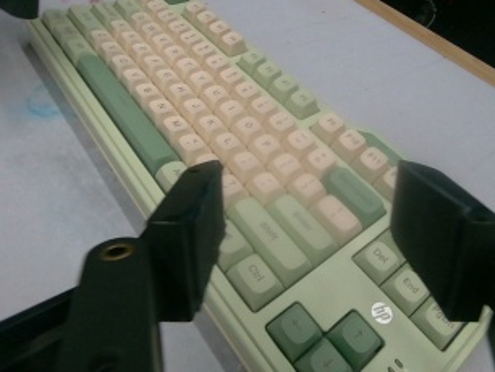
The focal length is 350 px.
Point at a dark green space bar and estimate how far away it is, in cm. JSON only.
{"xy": [156, 154], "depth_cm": 19.7}
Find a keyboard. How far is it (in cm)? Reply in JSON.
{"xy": [321, 304], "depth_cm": 16.3}
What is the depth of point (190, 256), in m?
0.07
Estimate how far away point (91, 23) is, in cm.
27.2
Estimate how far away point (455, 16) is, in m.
1.72
